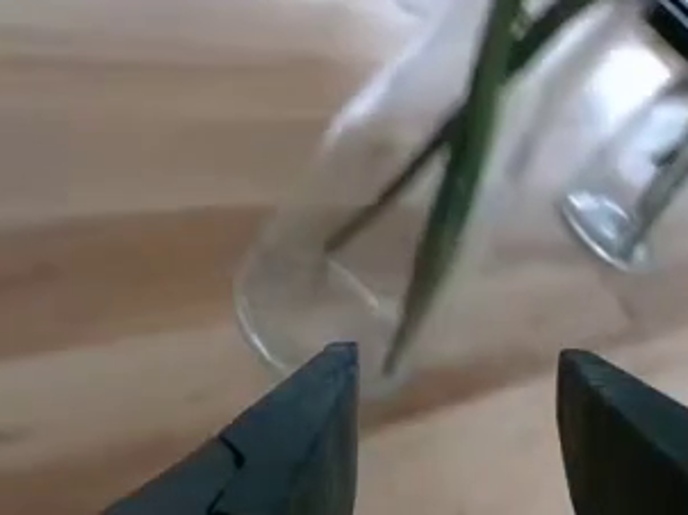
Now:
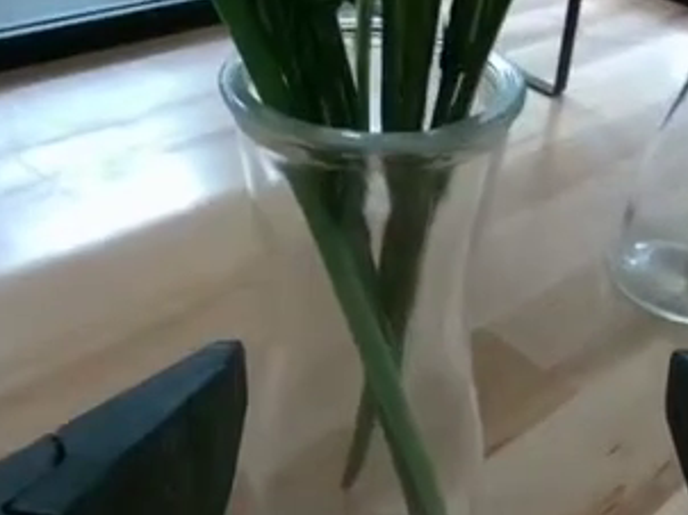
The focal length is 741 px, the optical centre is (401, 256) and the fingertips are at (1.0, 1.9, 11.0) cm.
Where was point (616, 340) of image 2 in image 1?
[555, 250]
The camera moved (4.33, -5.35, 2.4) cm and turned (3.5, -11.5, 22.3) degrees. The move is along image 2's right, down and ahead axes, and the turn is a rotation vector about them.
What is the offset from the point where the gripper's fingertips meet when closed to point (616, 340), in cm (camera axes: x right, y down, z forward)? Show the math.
In image 1: (555, 250)
Lens distortion: small
Corrected for the turn = (555, 250) rotated by (-3.5, 11.5, -22.3) degrees = (709, 204)
Disparity in y = 204 - 340 = -136 px
Pixels from centre = 204 - 256 = -52 px
Depth = (focal length * move down - pixels from centre * move ahead) / disparity = (741 * (-5.35) - (-52) * 2.4) / (-136) = (-3964.35 - (-124.8)) / (-136) = -3839.55 / (-136) = 28.2 cm
Right of the camera = (x - centre x) * depth / focal length = (616 - 401) * 28.2 / 741 = 8.2 cm
Down from the camera = (y - centre y) * depth / focal length = (340 - 256) * 28.2 / 741 = 3.2 cm
Offset = (right, down, depth) - fingertips = (8.2, 3.2, 28.2) - (1.0, 1.9, 11.0) = (7.2, 1.3, 17.2) cm
Between the fingers? no
